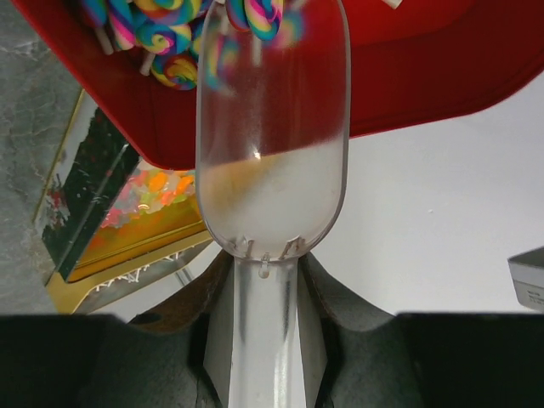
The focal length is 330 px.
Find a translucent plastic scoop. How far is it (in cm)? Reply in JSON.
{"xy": [273, 121], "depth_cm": 11.2}
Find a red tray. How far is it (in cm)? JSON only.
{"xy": [433, 59], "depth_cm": 17.9}
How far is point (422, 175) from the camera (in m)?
0.474
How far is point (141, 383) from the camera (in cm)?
4.1
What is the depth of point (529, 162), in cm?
39.9
